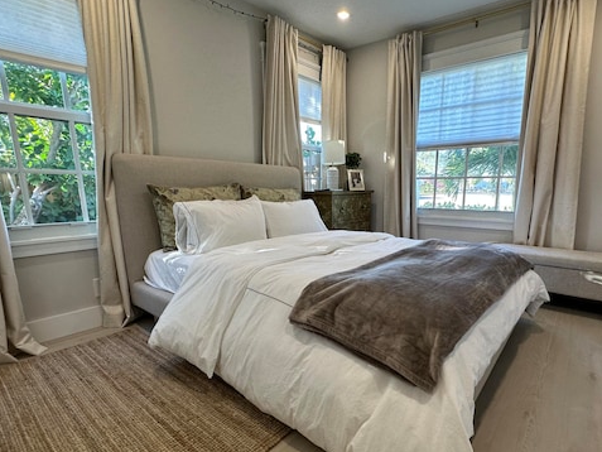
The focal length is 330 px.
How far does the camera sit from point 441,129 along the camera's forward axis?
3.71 meters

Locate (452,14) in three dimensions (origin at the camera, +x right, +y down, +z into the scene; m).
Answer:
(1.55, -2.12, 3.40)

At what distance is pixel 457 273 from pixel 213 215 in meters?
1.65

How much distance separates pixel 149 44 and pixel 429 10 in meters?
2.59

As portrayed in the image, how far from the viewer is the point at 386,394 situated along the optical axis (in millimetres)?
1030

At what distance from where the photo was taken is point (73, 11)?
2.50 m

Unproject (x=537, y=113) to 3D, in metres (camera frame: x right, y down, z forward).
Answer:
(2.18, -1.03, 2.93)

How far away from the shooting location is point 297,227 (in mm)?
2796

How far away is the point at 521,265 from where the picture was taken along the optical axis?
1918 millimetres

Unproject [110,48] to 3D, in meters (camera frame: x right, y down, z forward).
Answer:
(-1.28, -1.19, 2.53)

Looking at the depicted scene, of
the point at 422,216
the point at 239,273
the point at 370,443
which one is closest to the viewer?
the point at 370,443

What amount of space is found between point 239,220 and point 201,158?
93 centimetres

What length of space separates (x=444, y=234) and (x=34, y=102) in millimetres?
3778

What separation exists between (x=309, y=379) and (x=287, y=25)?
3515 millimetres

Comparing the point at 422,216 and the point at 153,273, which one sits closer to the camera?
the point at 153,273

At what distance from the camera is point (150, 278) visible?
2554mm

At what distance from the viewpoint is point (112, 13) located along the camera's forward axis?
255 centimetres

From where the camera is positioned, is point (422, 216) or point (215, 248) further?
point (422, 216)

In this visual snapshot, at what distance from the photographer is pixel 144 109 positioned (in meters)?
2.69

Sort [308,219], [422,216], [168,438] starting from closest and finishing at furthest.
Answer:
[168,438], [308,219], [422,216]

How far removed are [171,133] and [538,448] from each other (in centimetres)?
316

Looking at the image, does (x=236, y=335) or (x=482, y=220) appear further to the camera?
(x=482, y=220)

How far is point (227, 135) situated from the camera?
3.30 m
